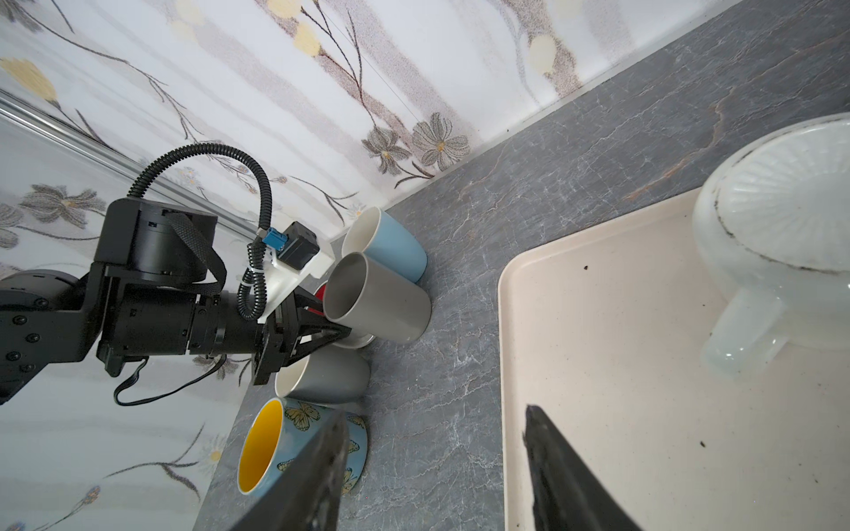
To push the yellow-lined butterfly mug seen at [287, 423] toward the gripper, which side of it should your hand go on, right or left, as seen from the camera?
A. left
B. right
A. left
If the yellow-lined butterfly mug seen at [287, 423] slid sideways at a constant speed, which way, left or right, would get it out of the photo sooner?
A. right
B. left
B. left
